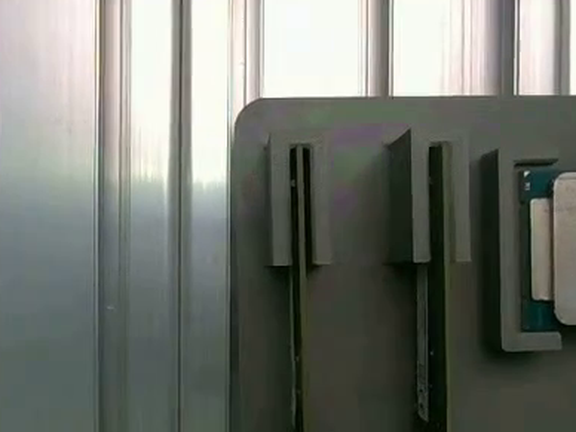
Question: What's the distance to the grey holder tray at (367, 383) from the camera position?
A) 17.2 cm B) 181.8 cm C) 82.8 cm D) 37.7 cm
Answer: A)

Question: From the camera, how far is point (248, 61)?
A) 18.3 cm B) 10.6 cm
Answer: A)

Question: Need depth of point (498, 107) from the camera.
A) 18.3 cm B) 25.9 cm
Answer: A)

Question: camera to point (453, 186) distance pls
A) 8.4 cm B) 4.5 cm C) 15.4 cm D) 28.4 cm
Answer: C)

